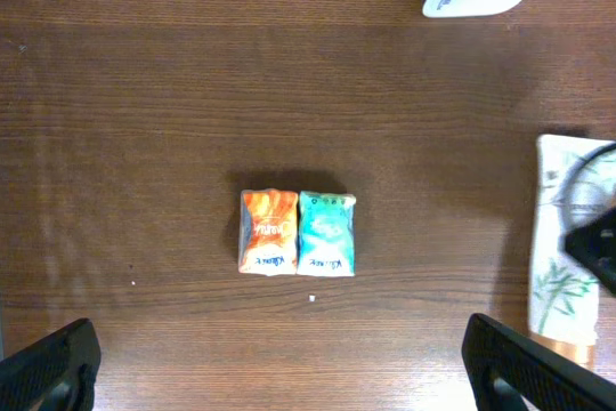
Question: Sweeping the tube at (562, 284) farther from the orange packet at (268, 212): fingers go on which side of the tube, right or left, in the camera view?
Answer: left

Question: Looking from the camera, where would a wedge on the tube stop it from drifting sideways into the green packet at (326, 209), right or left?
Answer: left

Question: If the picture loses rows of pixels from its bottom, does the green packet at (326, 209) outlast the tube?
Answer: yes

